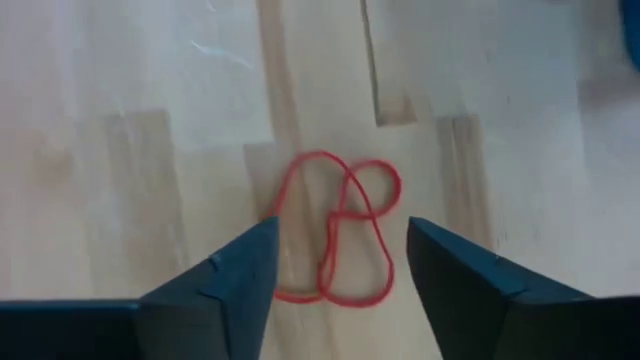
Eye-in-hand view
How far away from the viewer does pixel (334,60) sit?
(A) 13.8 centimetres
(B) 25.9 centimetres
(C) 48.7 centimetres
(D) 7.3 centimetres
(A) 13.8 centimetres
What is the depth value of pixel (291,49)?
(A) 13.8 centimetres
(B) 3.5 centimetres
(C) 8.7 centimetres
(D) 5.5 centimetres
(A) 13.8 centimetres
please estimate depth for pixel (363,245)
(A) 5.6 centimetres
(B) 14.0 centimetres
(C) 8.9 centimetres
(B) 14.0 centimetres
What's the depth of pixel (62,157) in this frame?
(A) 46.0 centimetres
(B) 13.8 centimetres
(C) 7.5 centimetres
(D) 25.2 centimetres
(B) 13.8 centimetres
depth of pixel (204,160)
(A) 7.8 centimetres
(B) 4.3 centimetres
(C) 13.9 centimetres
(C) 13.9 centimetres
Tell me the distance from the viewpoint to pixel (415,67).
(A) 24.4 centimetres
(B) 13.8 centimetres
(B) 13.8 centimetres
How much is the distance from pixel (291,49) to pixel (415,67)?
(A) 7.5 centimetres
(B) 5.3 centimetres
(B) 5.3 centimetres
